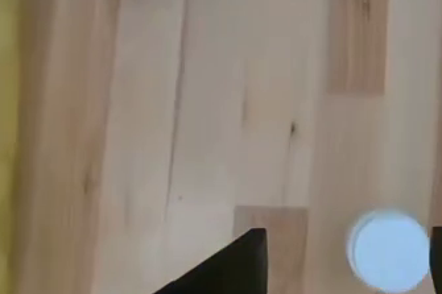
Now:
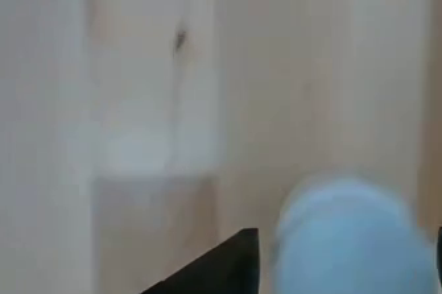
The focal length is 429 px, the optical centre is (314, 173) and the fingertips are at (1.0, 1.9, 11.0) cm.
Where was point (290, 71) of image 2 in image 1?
[355, 150]
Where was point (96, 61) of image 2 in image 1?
[245, 139]
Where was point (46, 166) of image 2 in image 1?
[209, 199]
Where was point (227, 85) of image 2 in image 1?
[318, 156]
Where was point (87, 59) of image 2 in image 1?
[240, 138]
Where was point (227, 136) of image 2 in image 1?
[316, 186]
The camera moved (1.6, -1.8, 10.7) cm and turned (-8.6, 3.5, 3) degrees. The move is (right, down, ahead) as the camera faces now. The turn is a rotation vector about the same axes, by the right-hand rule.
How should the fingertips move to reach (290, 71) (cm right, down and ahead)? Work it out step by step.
In image 1: (355, 150)
Lens distortion: small
Corrected for the turn = (355, 150) rotated by (8.6, -3.5, -3) degrees = (326, 83)
Shift in x = 326 − 290 = 36 px
Pixels from centre = 326 − 314 = 12 px
Depth = (focal length × move right − pixels from centre × move ahead) ÷ shift = (429 × 1.6 − 12 × 10.7) ÷ 36 = (686.4 − 128.4) ÷ 36 = 558 ÷ 36 = 15.5 cm
Right of the camera = (x − centre x) × depth ÷ focal length = (290 − 314) × 15.5 ÷ 429 = -0.9 cm
Down from the camera = (y − centre y) × depth ÷ focal length = (71 − 173) × 15.5 ÷ 429 = -3.7 cm
Offset = (right, down, depth) − fingertips = (-0.9, -3.7, 15.5) − (1.0, 1.9, 11.0) = (-1.9, -5.6, 4.5) cm
Between the fingers? no
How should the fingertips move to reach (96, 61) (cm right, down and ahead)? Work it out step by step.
In image 1: (245, 139)
Lens distortion: small
Corrected for the turn = (245, 139) rotated by (8.6, -3.5, -3) degrees = (212, 77)
Shift in x = 212 − 96 = 116 px
Pixels from centre = 212 − 314 = -102 px
Depth = (focal length × move right − pixels from centre × move ahead) ÷ shift = (429 × 1.6 − (-102) × 10.7) ÷ 116 = (686.4 − (-1091.4)) ÷ 116 = 1777.8 ÷ 116 = 15.3 cm
Right of the camera = (x − centre x) × depth ÷ focal length = (96 − 314) × 15.3 ÷ 429 = -7.8 cm
Down from the camera = (y − centre y) × depth ÷ focal length = (61 − 173) × 15.3 ÷ 429 = -4.0 cm
Offset = (right, down, depth) − fingertips = (-7.8, -4.0, 15.3) − (1.0, 1.9, 11.0) = (-8.8, -5.9, 4.3) cm
Between the fingers? no
